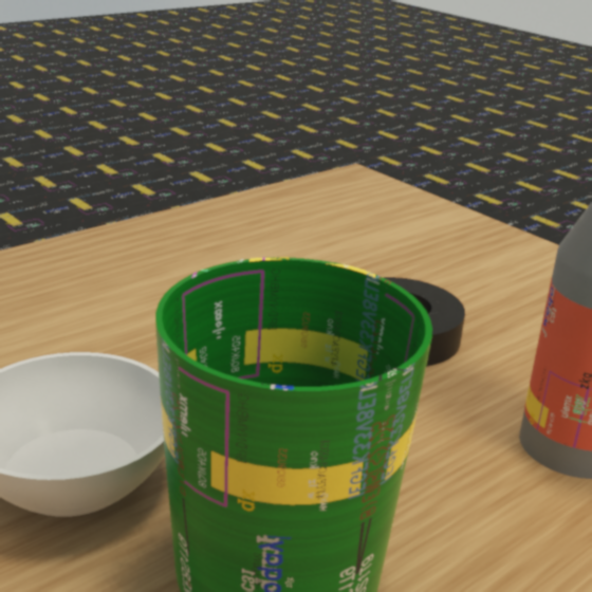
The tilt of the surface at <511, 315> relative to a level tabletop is 0 deg.
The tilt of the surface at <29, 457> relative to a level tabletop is 0 deg.
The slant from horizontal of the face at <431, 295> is 1 deg.
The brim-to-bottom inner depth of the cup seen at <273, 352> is 9.8 cm.
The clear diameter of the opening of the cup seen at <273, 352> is 8.4 cm.
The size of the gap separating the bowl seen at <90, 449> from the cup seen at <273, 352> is 1.3 cm.
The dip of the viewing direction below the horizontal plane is 27 deg.
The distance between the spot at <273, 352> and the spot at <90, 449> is 10.1 cm.
